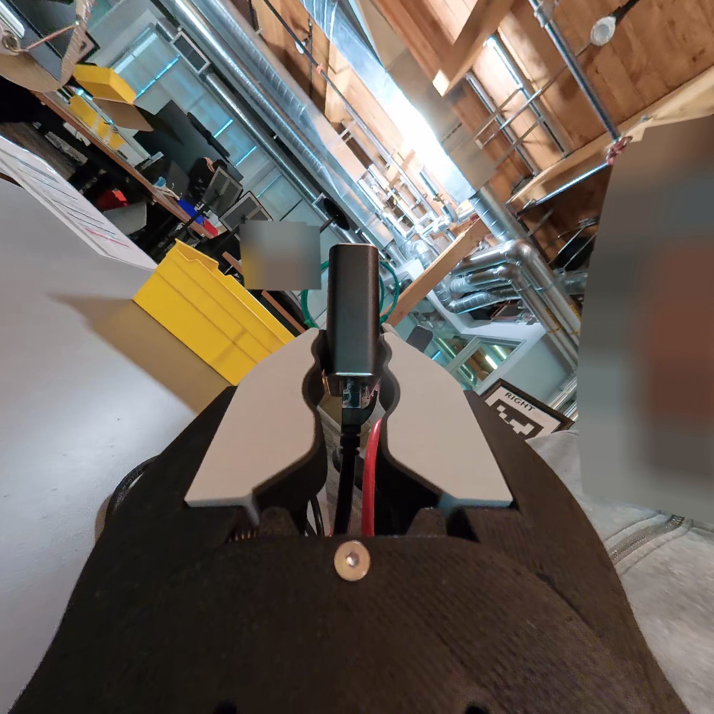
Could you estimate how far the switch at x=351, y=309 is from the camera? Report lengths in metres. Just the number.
0.122
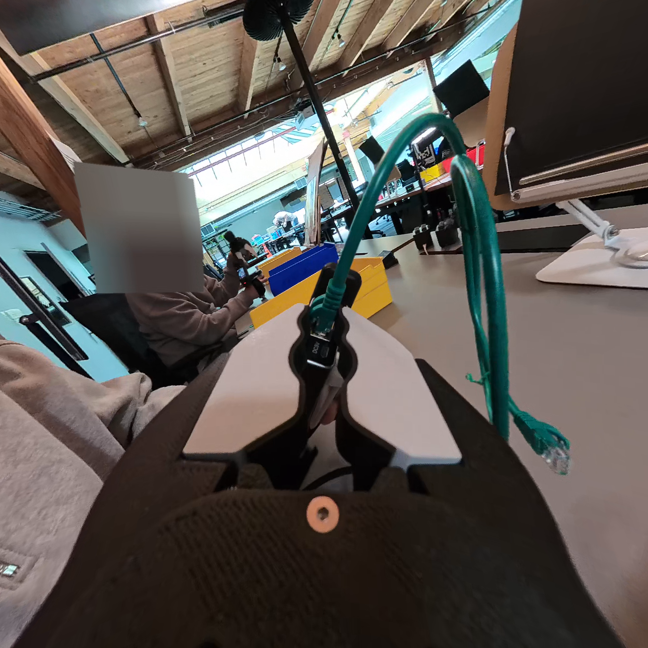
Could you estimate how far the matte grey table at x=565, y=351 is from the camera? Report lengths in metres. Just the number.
0.296
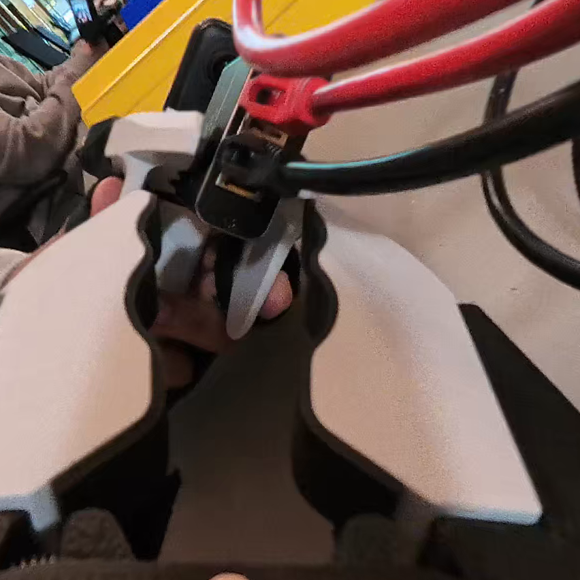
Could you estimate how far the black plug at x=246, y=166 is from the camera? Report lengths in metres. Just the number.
0.129
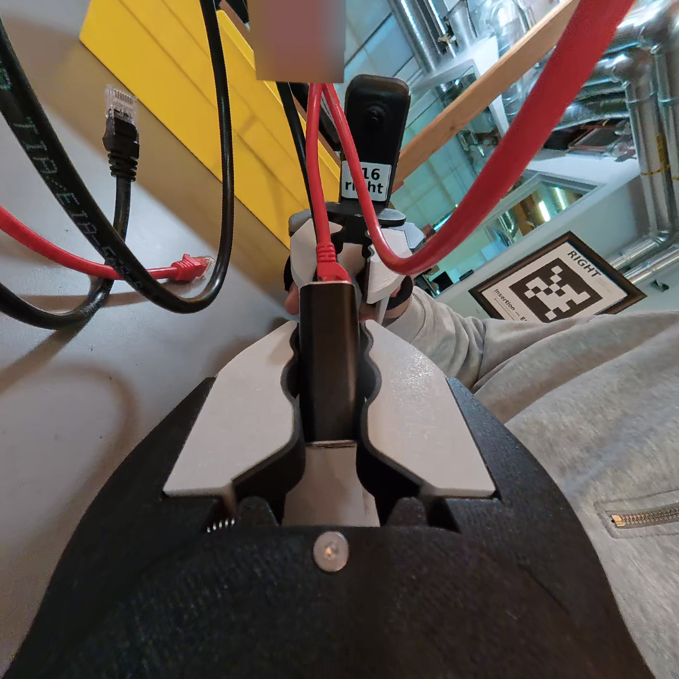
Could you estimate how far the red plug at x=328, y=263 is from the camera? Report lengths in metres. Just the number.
0.117
